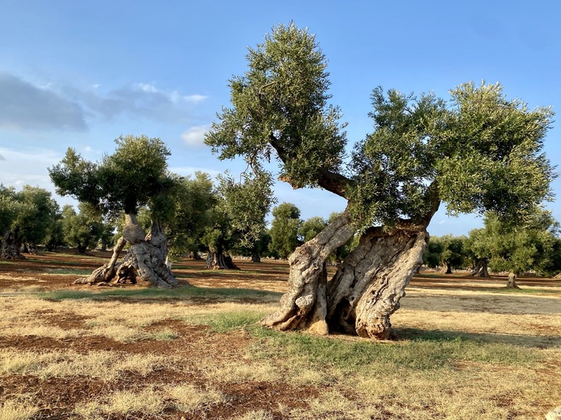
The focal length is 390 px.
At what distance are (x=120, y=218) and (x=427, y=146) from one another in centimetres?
3178

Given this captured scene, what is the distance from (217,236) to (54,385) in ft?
184

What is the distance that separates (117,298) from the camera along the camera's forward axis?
2377cm

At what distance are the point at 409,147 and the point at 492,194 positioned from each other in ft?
11.0

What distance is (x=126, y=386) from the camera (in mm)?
8537

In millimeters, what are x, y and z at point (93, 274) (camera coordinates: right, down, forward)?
(-15013, 5188, 31135)

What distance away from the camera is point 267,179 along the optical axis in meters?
15.0

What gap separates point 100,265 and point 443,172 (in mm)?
57975

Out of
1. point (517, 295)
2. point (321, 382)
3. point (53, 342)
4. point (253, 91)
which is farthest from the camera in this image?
point (517, 295)

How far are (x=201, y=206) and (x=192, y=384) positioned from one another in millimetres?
37931

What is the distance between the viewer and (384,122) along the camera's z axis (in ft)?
51.5

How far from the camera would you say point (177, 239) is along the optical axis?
49.9 meters

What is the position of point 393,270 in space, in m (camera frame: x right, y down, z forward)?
(4.41, 2.38, 15.40)

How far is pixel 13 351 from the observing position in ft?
35.6

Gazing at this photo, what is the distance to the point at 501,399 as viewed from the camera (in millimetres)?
9051

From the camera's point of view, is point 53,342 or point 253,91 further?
point 253,91

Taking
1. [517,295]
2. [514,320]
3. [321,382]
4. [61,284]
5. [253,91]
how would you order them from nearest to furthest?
[321,382]
[253,91]
[514,320]
[61,284]
[517,295]

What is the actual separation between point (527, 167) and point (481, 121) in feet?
7.02

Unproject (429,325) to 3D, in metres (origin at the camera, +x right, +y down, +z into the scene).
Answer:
(7.33, 5.71, 19.38)

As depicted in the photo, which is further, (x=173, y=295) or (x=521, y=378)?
(x=173, y=295)

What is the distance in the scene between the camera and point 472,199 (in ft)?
44.4

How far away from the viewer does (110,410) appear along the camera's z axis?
717 cm

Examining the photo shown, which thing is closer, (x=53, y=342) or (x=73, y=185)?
(x=53, y=342)
